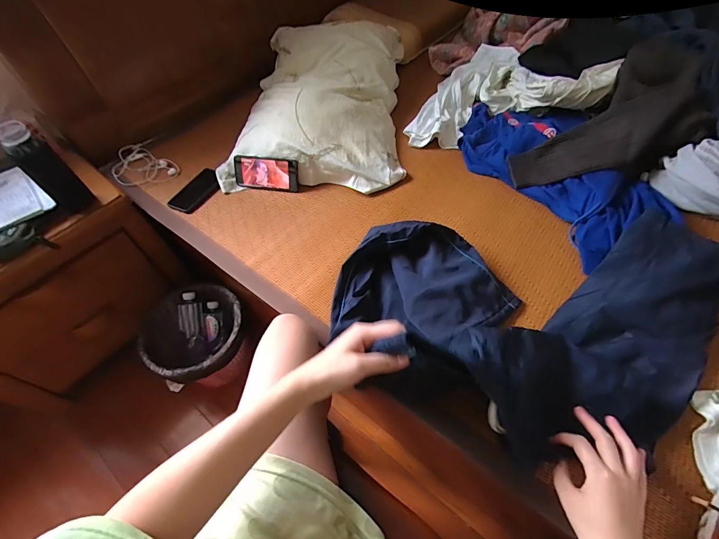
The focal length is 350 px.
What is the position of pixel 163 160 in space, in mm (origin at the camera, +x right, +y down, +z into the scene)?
(-542, -302, 982)

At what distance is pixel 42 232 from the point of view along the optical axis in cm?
77.4

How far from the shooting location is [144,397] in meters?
1.208

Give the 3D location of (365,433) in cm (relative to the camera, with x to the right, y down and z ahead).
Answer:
(1.5, 45.0, 97.5)

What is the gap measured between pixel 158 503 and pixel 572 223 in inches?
32.80

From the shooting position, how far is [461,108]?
101.5 centimetres

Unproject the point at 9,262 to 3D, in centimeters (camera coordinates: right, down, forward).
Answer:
(-74.2, -1.4, 75.2)

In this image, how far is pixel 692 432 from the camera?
0.526m

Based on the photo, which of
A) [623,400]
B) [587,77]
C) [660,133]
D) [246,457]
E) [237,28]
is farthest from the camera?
[237,28]

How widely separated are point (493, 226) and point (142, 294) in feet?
3.176

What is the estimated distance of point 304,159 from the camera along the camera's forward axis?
86.2 cm

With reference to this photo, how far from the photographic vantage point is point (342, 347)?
40.4 cm

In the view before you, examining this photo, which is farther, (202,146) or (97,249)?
(202,146)

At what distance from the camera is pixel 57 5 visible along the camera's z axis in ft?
2.693

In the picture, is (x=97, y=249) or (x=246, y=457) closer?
(x=246, y=457)

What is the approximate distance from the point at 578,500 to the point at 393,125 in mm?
922

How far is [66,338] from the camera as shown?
915mm

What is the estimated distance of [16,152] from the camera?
69.3 centimetres

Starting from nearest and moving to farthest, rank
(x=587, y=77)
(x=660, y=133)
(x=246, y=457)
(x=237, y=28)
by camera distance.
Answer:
(x=246, y=457)
(x=660, y=133)
(x=587, y=77)
(x=237, y=28)

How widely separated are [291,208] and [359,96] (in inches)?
14.80

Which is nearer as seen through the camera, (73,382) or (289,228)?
(289,228)

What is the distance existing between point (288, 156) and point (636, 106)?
2.636 ft

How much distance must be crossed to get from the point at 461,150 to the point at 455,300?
1.560 feet
